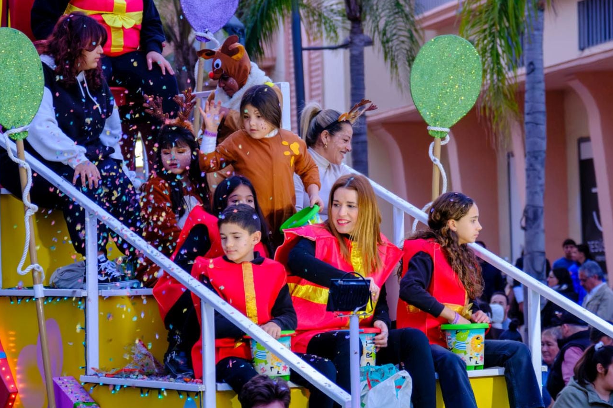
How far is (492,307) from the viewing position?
21183 mm

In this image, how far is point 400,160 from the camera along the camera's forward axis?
45.5 m

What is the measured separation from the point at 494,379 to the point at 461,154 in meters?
29.6

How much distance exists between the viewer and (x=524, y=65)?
30767 millimetres

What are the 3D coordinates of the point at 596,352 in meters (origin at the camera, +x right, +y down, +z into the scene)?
(1.74, 0.90, 13.83)

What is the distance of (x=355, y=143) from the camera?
35.2 m

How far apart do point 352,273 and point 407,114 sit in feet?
106

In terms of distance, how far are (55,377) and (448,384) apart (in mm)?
2127

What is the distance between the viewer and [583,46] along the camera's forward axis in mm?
32598

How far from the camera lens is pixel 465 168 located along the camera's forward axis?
137ft

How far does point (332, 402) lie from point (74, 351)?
70.3 inches

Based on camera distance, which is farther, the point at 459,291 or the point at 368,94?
the point at 368,94

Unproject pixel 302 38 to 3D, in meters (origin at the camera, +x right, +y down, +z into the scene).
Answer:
(-0.07, -3.41, 47.12)

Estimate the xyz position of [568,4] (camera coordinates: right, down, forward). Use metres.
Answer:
(3.81, -2.90, 33.43)

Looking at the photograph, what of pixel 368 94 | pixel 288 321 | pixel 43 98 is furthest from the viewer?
pixel 368 94

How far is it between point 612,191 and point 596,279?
34.6 ft

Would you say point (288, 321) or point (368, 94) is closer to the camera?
point (288, 321)

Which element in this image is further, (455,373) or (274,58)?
(274,58)

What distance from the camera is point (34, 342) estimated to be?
12.5m

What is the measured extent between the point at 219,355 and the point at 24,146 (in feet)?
8.79

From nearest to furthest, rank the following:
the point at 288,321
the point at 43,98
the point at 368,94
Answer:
the point at 288,321
the point at 43,98
the point at 368,94

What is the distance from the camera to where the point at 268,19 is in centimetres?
3481

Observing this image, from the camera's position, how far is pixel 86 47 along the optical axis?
12986 mm
